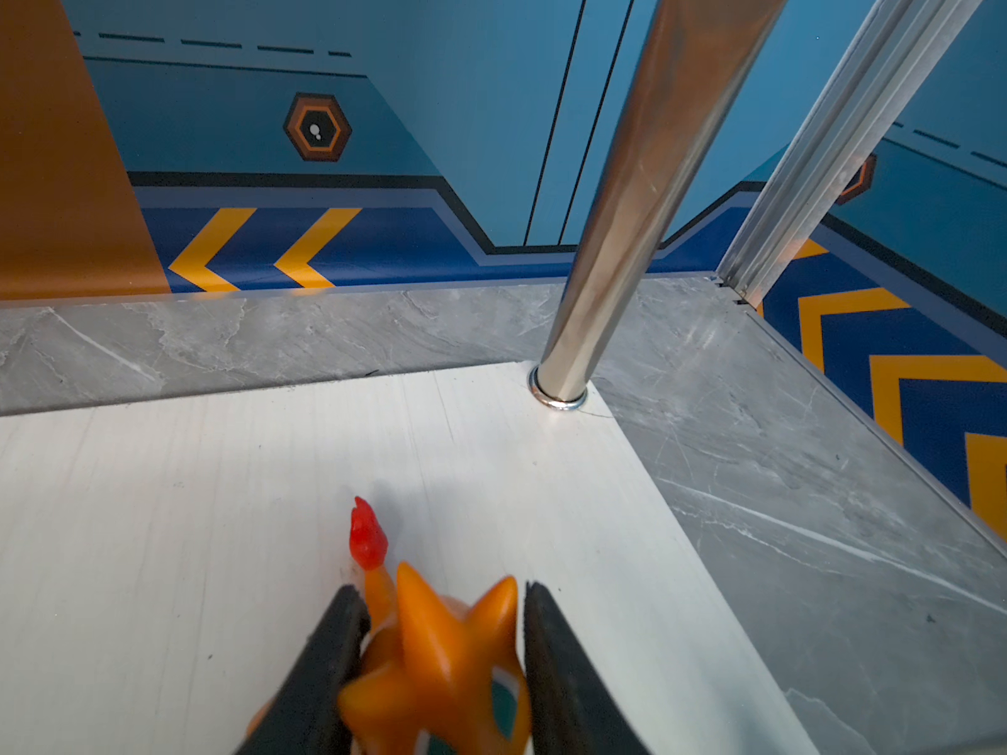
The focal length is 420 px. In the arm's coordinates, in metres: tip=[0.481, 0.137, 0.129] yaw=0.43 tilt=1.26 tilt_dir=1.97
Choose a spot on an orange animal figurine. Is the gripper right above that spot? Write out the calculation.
Orange animal figurine: pixel (438, 693)
Spot straight below the gripper: (438, 606)
Error right in the image ≈ -0.002 m
Error up in the image ≈ -0.018 m
Image right, in the arm's axes = (cos(yaw), sin(yaw)) = (cos(0.43), sin(0.43)) = (0.909, 0.417)
Image up, in the arm's axes = (-sin(yaw), cos(yaw)) = (-0.417, 0.909)
Move = error right × image right + error up × image up = -0.002 × (0.909, 0.417) + (-0.018) × (-0.417, 0.909) = (0.006, -0.017) m
Target = tip + move = (0.481, 0.137) + (0.006, -0.017) = (0.487, 0.120) m
Length of the move = √(0.006² + (-0.017)²) = 0.018 m
Lined up (within 0.02 m)? 0.018 < 0.02, so yes
